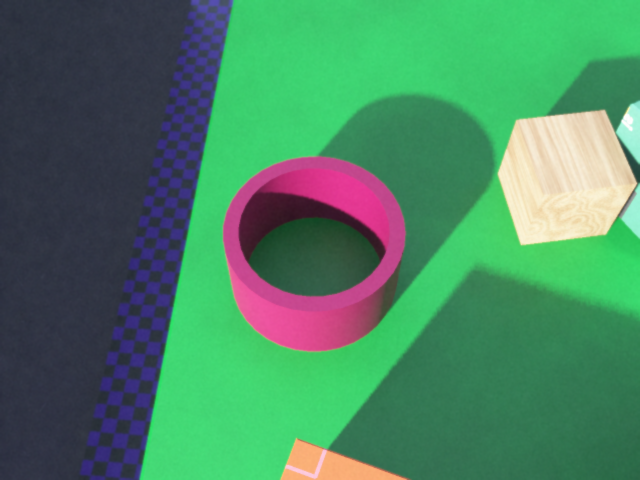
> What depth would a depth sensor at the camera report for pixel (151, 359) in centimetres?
136.9 cm
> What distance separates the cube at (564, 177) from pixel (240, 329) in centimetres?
18.8 cm
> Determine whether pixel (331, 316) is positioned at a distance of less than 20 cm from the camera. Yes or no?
No
